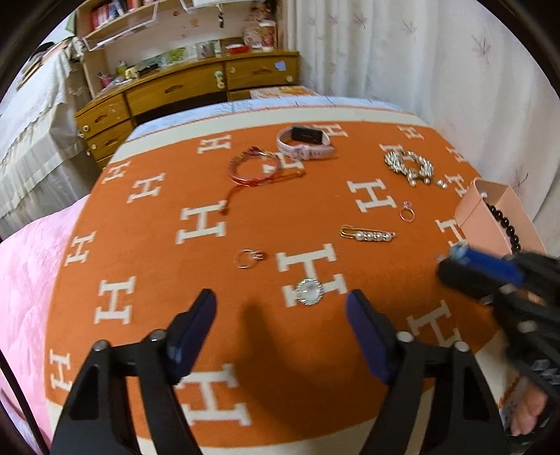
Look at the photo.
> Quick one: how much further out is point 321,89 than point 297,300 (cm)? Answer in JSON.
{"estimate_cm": 58.3}
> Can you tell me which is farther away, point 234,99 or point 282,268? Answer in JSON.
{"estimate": "point 234,99"}
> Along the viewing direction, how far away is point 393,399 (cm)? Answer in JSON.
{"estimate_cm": 4.4}
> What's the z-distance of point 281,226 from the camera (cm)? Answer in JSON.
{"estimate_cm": 18.7}
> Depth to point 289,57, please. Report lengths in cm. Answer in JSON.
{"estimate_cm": 73.3}
